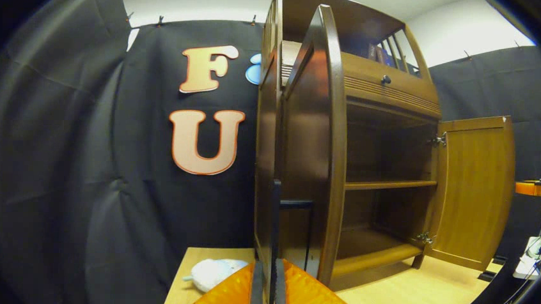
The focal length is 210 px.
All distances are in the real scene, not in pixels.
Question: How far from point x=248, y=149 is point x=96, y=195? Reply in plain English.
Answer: Taking depth into account, point x=96, y=195 and point x=248, y=149 are 70.1 cm apart.

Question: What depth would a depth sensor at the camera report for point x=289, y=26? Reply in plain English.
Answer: Point x=289, y=26 appears at a camera distance of 80.6 cm.

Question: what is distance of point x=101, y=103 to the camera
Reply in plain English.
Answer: The distance between the lens and point x=101, y=103 is 63.5 cm.

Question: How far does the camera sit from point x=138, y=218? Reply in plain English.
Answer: Point x=138, y=218 appears at a camera distance of 75.7 cm.

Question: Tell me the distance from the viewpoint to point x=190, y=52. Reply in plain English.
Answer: Point x=190, y=52 appears at a camera distance of 88.7 cm.

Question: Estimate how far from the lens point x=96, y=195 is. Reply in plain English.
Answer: The depth of point x=96, y=195 is 57.6 cm.

